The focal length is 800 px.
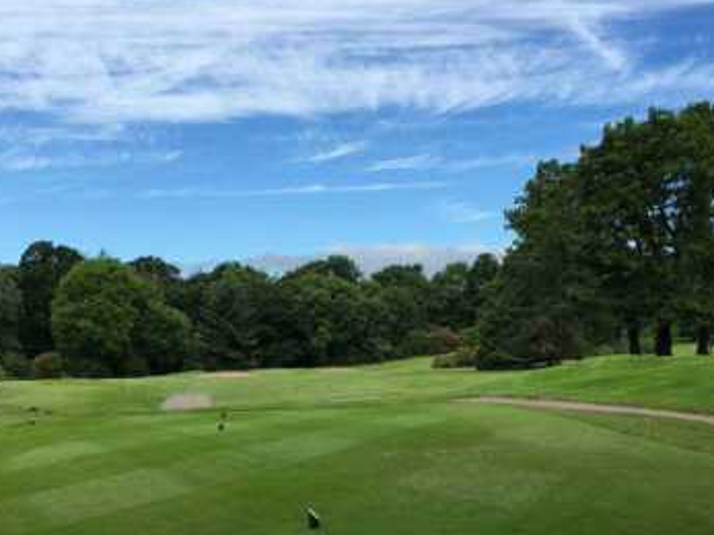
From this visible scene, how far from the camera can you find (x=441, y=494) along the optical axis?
8458 mm

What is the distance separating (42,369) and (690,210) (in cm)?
5271

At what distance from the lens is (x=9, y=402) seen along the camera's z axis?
3207cm

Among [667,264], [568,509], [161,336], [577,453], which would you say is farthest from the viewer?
[161,336]

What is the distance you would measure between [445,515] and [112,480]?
15.2 ft

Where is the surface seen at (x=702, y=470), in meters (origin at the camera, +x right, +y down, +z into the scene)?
(4.15, 2.43, 9.62)

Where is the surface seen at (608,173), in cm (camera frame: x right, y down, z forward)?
(1143, -426, 3646)

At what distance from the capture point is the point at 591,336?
39.7 meters

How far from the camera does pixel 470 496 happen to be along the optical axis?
8274 mm

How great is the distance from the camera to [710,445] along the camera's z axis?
1183cm

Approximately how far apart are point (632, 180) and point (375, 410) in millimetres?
20911

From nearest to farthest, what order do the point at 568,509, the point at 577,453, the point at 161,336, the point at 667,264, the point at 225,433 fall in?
1. the point at 568,509
2. the point at 577,453
3. the point at 225,433
4. the point at 667,264
5. the point at 161,336

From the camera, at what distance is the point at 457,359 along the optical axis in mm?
48592

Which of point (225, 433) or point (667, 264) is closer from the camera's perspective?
point (225, 433)

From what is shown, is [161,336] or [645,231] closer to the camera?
[645,231]

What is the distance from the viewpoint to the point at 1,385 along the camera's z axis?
4096 cm

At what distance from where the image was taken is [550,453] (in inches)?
435

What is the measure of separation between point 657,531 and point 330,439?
24.5 feet

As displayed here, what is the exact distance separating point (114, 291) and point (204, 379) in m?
32.5

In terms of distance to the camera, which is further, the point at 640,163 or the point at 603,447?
the point at 640,163

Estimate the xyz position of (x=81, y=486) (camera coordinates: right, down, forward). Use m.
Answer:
(-3.36, 2.67, 9.67)

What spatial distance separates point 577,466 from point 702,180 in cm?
2831

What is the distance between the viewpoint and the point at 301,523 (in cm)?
732
